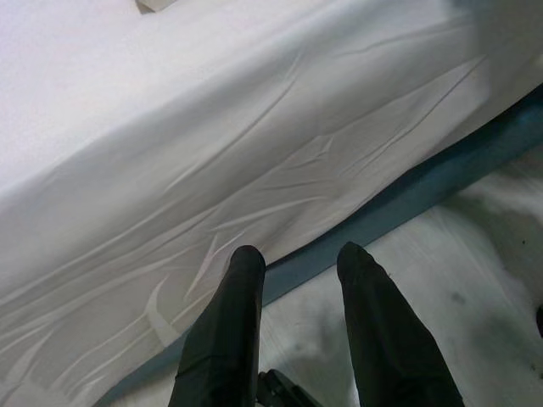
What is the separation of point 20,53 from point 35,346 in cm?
16.6

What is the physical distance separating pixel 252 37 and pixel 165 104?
0.164ft

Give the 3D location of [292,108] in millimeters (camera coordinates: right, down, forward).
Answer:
(8, -46, 170)

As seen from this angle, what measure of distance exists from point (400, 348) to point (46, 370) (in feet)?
0.819

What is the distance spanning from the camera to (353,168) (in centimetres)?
22.7

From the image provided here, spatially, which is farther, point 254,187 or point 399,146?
point 399,146

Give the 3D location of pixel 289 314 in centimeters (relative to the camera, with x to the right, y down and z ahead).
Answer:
(2.2, 17.7, 54.4)

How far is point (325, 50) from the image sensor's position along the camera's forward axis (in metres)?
0.162

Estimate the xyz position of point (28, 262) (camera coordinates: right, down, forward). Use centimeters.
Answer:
(-11.8, 2.9, 16.4)

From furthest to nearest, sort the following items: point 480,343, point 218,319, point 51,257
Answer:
point 480,343 > point 51,257 > point 218,319

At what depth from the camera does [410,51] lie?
176 mm

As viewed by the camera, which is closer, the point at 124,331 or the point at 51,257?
the point at 51,257

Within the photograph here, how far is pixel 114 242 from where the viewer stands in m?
0.175

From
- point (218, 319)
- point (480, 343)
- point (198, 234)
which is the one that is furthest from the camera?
point (480, 343)

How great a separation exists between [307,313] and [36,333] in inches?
15.77

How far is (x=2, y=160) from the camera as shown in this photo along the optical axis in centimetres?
15.6

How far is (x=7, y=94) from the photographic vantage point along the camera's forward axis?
0.173m

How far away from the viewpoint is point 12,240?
0.513 feet

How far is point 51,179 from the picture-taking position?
0.151 meters

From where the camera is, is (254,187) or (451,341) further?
(451,341)

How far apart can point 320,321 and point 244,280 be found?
0.481 meters

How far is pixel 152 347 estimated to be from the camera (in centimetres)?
26.9

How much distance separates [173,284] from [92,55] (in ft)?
0.458
